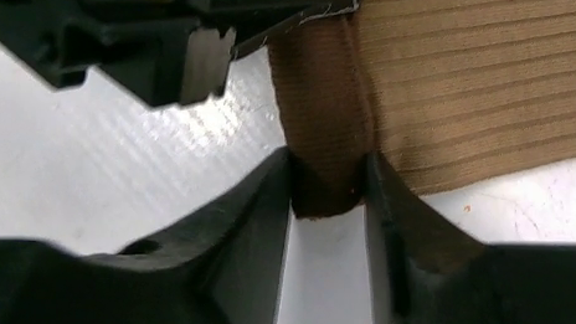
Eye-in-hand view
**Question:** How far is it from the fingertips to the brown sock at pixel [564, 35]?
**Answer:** about 0.083 m

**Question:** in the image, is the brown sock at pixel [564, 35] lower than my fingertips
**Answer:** no

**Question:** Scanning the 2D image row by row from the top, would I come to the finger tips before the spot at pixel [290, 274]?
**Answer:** yes

